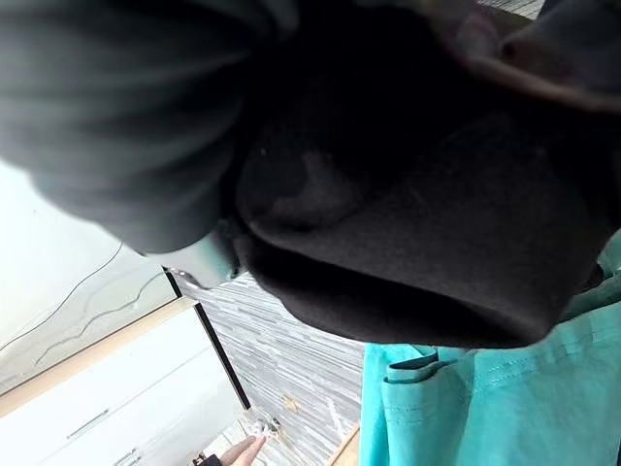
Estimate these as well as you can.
Q1. How distant is pixel [174, 63] from pixel [604, 59]?
(A) 1.4 cm (B) 2.7 cm (C) 9.8 cm (D) 5.1 cm
A1. (C) 9.8 cm

Q2. Can you tell me whether the black cloth at pixel [417, 215] or pixel [44, 407] is closer to the camera?
(A) pixel [44, 407] (B) the black cloth at pixel [417, 215]
A2. (B) the black cloth at pixel [417, 215]

Q3. between pixel [183, 385] and pixel [174, 63] which is further from camera
(A) pixel [183, 385] (B) pixel [174, 63]
A3. (A) pixel [183, 385]

Q4. Give the depth of pixel [288, 217] relative to the camera.
(A) 20.7 cm (B) 6.6 cm (C) 36.4 cm (D) 11.7 cm
A4. (B) 6.6 cm

Q5. Depth of pixel [604, 59] from the viewer?
(A) 21.2 cm (B) 14.5 cm (C) 10.0 cm (D) 6.9 cm
A5. (D) 6.9 cm

Q6. From the camera, how far is pixel [57, 340]?
(A) 47.5 cm (B) 84.1 cm (C) 149.1 cm
A6. (C) 149.1 cm

Q7. Along the viewing direction, how far away is pixel [16, 385]?
(A) 212.2 cm (B) 135.5 cm (C) 521.0 cm (D) 332.5 cm
A7. (B) 135.5 cm

Q8. Distance of pixel [16, 385] relative to the black cloth at pixel [417, 215]?
(A) 425.9 cm (B) 200.2 cm
A8. (B) 200.2 cm

